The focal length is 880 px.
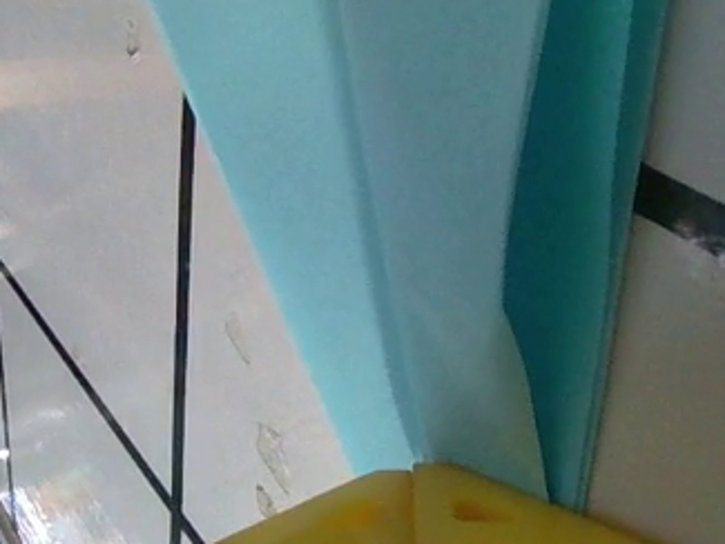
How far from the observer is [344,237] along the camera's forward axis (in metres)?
0.098

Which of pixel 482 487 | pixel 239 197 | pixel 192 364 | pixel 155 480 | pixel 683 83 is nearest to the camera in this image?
pixel 683 83

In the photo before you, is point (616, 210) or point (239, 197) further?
point (239, 197)

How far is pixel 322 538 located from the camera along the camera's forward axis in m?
0.078

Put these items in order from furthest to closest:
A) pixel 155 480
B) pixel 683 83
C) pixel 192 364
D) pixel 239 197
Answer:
1. pixel 155 480
2. pixel 192 364
3. pixel 239 197
4. pixel 683 83

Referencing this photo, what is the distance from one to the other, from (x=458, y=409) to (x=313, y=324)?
25mm

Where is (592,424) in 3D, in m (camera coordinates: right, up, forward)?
(0.020, -0.013, 0.077)

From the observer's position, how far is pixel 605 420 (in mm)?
77

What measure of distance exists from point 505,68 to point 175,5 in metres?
0.056

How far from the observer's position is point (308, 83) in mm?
95

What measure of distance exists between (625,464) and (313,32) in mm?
53

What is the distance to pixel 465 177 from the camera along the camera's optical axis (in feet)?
0.262

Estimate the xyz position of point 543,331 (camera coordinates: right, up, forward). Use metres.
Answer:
(0.016, -0.005, 0.079)

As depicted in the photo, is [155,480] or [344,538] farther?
[155,480]

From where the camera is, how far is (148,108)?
133 millimetres

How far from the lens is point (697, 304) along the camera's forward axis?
66 mm

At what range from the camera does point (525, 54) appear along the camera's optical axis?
0.071 metres

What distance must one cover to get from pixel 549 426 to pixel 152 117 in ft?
0.262

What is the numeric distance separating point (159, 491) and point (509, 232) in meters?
0.113

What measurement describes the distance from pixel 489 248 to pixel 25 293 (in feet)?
0.520

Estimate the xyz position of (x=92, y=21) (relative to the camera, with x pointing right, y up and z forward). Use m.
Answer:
(-0.044, 0.041, 0.142)

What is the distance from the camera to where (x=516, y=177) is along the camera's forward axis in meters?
0.076
